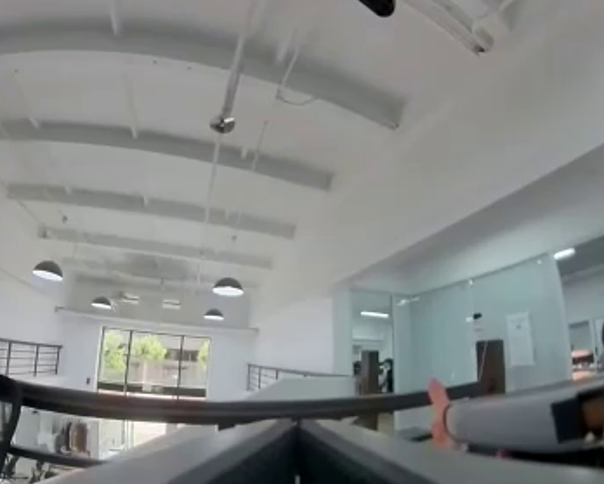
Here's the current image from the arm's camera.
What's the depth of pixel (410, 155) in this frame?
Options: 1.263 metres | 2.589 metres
2.589 metres
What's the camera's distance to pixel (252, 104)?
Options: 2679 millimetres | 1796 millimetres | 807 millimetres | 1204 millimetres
2679 millimetres
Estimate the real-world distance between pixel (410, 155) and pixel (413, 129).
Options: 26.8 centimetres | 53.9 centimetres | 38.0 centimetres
26.8 centimetres
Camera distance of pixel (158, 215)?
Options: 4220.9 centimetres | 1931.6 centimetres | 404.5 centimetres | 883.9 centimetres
404.5 centimetres
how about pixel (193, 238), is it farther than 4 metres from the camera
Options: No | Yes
Yes
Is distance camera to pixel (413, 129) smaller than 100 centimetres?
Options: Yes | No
No
